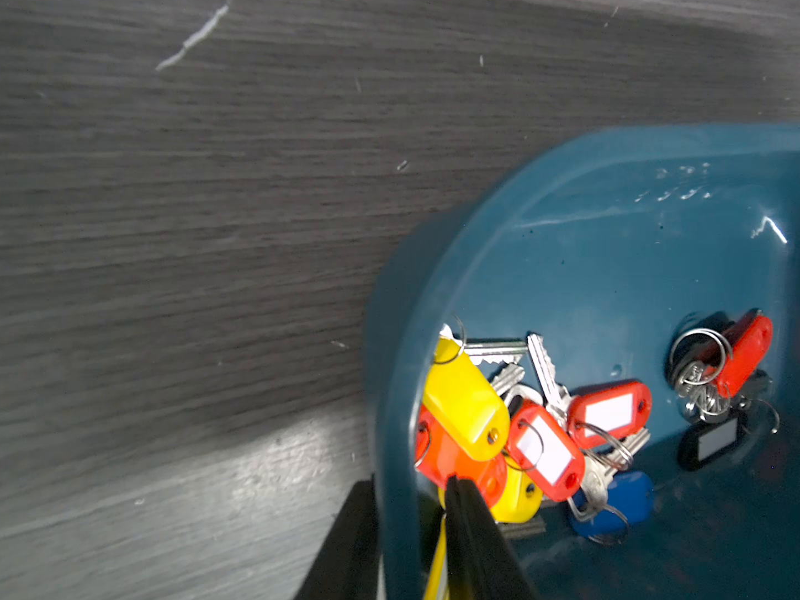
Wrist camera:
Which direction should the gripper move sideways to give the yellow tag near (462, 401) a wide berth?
left
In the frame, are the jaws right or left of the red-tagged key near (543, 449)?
left
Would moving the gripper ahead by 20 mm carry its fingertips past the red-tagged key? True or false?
false
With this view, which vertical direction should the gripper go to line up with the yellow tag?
up
